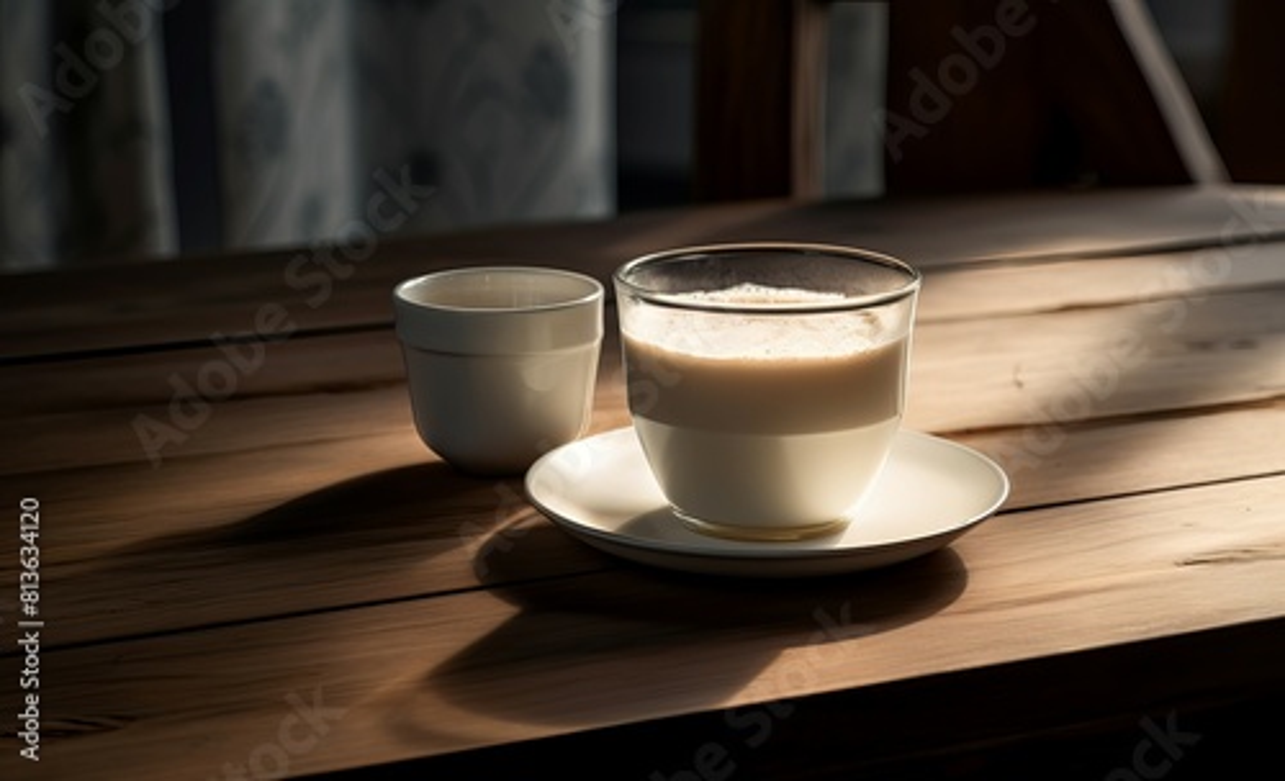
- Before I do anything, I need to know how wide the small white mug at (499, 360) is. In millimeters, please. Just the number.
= 68
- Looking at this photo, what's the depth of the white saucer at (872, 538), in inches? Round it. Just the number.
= 31
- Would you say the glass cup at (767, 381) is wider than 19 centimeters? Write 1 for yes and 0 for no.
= 0
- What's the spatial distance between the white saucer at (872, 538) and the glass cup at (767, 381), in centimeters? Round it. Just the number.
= 6
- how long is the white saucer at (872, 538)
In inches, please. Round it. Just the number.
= 6
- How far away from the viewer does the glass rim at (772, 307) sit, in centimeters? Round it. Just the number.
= 77
